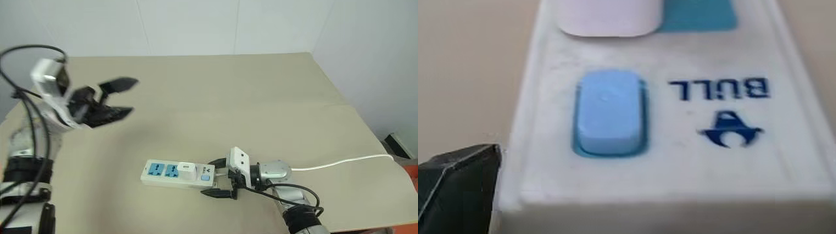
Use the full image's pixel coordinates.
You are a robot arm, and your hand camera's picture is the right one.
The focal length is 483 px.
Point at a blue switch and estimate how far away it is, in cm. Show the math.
Position in the image: (608, 115)
Opposite edges: (574, 113), (646, 113)
Size in pixels = 646 - 574 = 72 px
Real size ~ 1.3 cm
Depth = focal length * real size / size in pixels = 483 * 1.3 / 72 = 8.7 cm
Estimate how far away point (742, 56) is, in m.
0.10
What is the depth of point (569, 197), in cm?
7.4
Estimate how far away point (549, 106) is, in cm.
8.9
